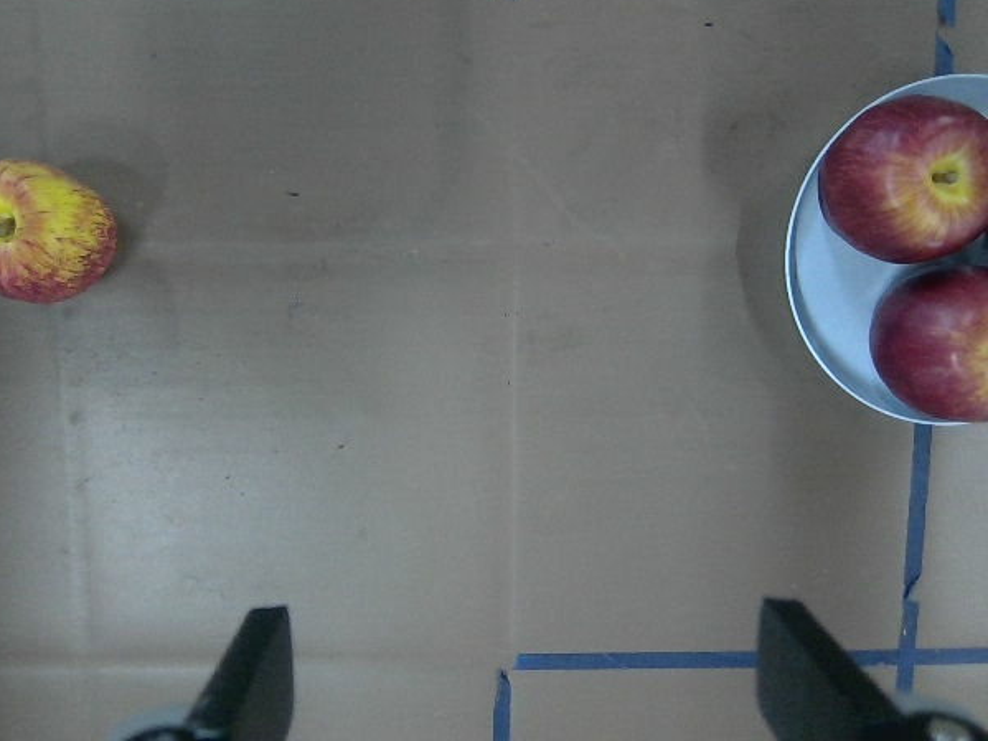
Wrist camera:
Question: Based on the wrist camera, what up or down move of the end effector aligns it with the dark red apple at pixel column 906, row 172? Use inches.
Answer: 4.6 inches up

Question: lateral offset of the plate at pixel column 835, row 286 from the gripper fingers? Use inches.
Answer: 7.3 inches to the right

Question: How far in the gripper's pointing direction does the dark red apple at pixel column 906, row 172 lie beyond the fingertips? Use inches.
Answer: 7.9 inches

Question: Report the distance the plate lies ahead of the fingertips along the gripper's heading. Use inches.
Answer: 10.3 inches

Question: Is the target, the dark red apple at pixel column 906, row 172, left or right of where the fingers are?
Answer: right

